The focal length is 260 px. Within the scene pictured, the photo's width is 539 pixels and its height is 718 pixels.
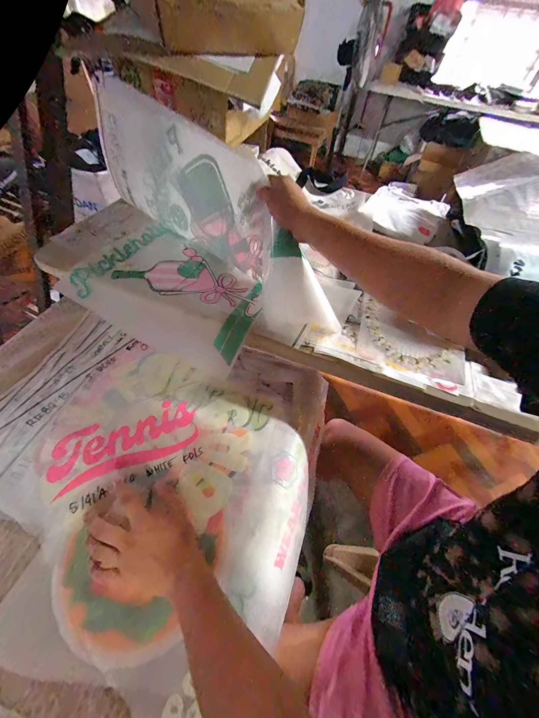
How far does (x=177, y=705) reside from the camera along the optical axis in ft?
0.926

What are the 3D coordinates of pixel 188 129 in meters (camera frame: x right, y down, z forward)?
(-0.136, -0.389, 0.439)

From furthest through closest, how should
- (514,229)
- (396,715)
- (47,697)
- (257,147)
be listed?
(257,147), (514,229), (396,715), (47,697)

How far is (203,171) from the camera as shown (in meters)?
0.459

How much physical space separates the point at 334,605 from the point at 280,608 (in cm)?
56.3

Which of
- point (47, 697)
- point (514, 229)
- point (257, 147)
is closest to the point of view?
point (47, 697)

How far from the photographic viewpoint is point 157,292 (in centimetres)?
51.2

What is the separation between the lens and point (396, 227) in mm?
723

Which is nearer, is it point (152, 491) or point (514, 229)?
point (152, 491)

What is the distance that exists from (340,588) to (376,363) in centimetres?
78.7

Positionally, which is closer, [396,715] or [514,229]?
[396,715]

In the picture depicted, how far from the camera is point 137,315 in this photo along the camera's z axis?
51.7 cm

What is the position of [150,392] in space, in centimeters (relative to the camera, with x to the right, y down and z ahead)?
(-22.7, 6.5, 49.6)

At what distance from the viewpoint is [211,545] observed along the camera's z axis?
367 millimetres

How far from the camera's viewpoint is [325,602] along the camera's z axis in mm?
777

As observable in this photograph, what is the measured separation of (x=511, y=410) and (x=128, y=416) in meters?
0.658

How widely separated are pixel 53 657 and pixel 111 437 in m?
0.256

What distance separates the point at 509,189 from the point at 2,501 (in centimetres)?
110.2

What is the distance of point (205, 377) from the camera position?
20.18 inches

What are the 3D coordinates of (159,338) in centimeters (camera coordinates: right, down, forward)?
(-22.3, -4.2, 52.8)

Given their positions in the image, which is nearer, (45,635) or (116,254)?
(45,635)

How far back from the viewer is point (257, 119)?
0.608 meters

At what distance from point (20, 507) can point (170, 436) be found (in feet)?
0.731
